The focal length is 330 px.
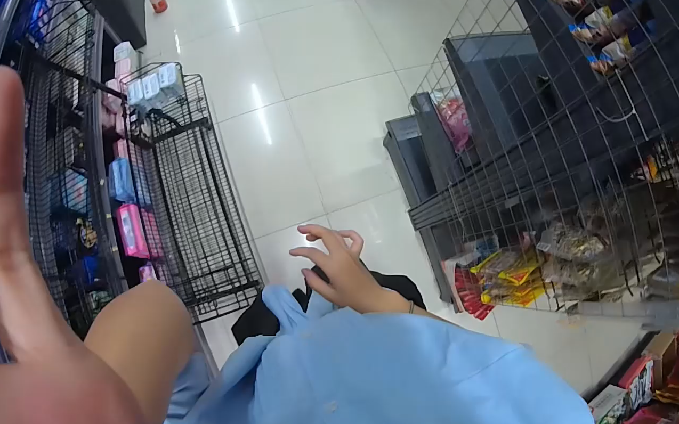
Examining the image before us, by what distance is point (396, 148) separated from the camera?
1.416m

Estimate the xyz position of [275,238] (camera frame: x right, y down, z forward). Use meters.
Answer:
(-0.295, 0.121, 1.486)

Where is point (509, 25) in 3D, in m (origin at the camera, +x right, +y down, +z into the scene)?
(0.339, -0.368, 0.508)

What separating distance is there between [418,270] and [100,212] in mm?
1344

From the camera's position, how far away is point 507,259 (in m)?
0.925

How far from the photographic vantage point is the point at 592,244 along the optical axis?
0.596m

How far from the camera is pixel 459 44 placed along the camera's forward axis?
0.706 m

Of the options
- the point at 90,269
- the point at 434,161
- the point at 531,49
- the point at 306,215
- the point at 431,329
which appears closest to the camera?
the point at 431,329

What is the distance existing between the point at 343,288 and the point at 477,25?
62.9cm

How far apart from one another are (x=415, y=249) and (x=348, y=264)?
1125 millimetres

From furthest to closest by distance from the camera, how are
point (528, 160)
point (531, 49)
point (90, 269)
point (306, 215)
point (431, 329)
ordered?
point (306, 215), point (90, 269), point (528, 160), point (531, 49), point (431, 329)

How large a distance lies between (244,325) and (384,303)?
408 millimetres

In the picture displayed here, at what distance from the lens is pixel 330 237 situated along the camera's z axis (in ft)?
1.468

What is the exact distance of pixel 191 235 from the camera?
108.6 centimetres

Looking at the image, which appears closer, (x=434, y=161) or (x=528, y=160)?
(x=528, y=160)

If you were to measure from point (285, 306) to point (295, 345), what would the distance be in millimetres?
209

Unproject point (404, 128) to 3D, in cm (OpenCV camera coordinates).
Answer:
(28.5, -36.3, 138.1)

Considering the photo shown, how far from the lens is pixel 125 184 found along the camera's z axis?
3.396 ft

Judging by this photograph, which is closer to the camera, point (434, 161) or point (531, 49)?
point (531, 49)

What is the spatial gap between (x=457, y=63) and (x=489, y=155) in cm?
25.5

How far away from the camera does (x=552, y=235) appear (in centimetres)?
70.5

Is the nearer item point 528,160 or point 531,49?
point 531,49

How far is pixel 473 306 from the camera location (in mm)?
1181
